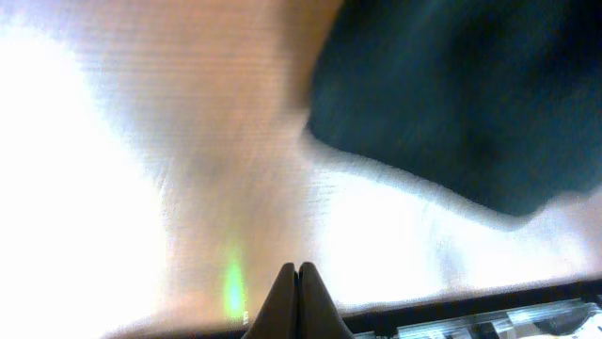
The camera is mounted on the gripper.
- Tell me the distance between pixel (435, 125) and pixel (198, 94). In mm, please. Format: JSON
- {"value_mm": 70}
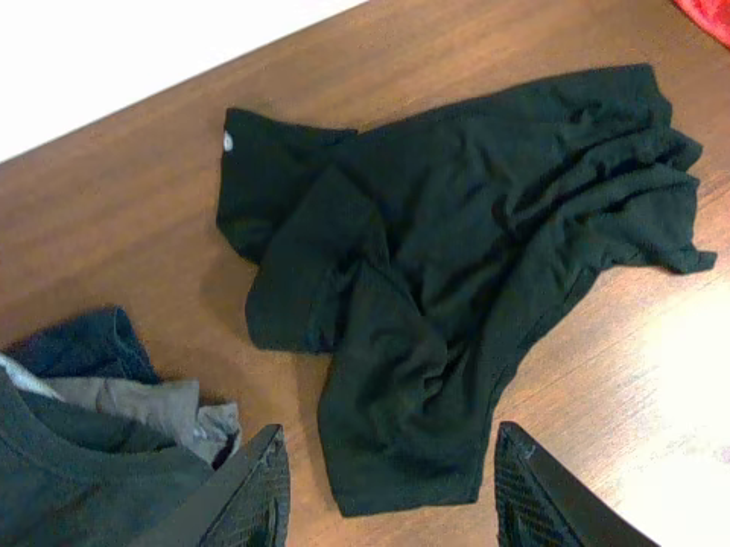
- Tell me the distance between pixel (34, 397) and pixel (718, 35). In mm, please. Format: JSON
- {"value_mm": 829}
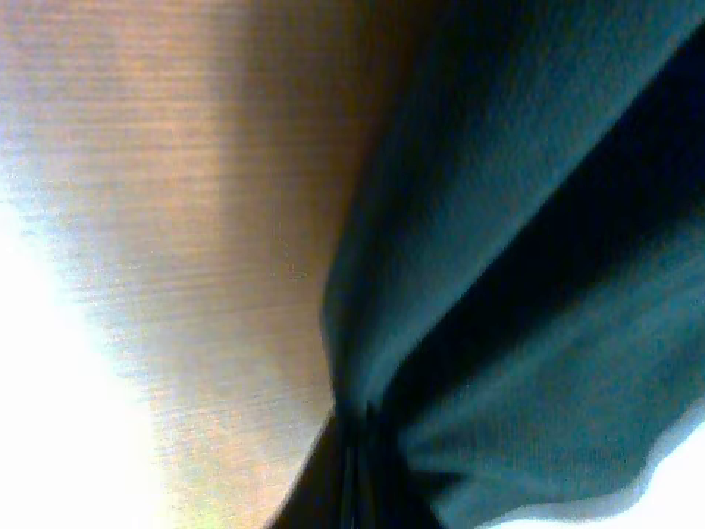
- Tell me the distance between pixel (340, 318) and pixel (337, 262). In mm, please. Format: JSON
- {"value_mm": 13}
